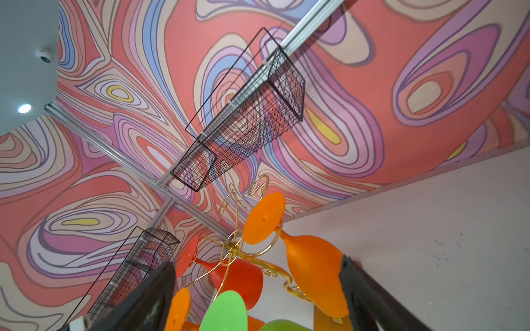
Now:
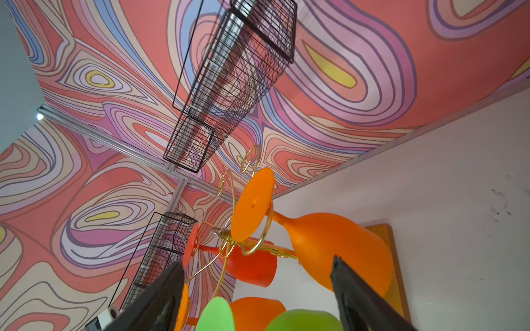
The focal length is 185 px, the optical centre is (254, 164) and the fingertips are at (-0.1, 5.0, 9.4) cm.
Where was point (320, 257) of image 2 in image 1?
[311, 272]
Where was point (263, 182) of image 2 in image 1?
[274, 201]
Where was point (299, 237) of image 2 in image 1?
[295, 251]
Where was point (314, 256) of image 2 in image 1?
[306, 271]
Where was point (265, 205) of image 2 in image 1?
[276, 220]
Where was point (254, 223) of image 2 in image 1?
[265, 234]
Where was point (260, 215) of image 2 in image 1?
[271, 228]
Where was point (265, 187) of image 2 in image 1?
[276, 206]
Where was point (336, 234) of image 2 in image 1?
[324, 254]
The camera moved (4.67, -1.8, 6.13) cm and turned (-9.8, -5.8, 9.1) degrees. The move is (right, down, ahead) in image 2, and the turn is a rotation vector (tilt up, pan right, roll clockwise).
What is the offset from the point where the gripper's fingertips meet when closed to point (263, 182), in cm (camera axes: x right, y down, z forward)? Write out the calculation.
Same point in image 1: (274, 201)
Lens distortion: small
Corrected for the turn = (274, 201) rotated by (9.8, 5.8, -9.1) degrees = (296, 164)
Shift in x = 296 - 263 = 33 px
Pixels from centre = 296 - 254 = 42 px
Depth = (focal length · move right - pixels from centre · move ahead) / shift = (185 · 4.67 - 42 · 6.13) / 33 = (863.95 - 257.46) / 33 = 606.49 / 33 = 18.4 cm
Right of the camera ≈ 0.9 cm
Down from the camera ≈ 1.6 cm
From the fingertips = (right, down, depth) - fingertips = (0.9, 1.6, 18.4) - (-0.1, 5.0, 9.4) = (1.0, -3.4, 9.0) cm
If I closed now, would that point be between the fingertips? no
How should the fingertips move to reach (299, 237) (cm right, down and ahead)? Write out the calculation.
Same point in image 1: (295, 251)
Lens distortion: small, but non-square pixels can throw off triangulation
Depth ≈ 20.1 cm
Right of the camera ≈ 4.9 cm
Down from the camera ≈ 7.3 cm
From the fingertips = (right, down, depth) - fingertips = (4.9, 7.3, 20.1) - (-0.1, 5.0, 9.4) = (5.0, 2.3, 10.7) cm
If I closed now, would that point be between the fingertips? no
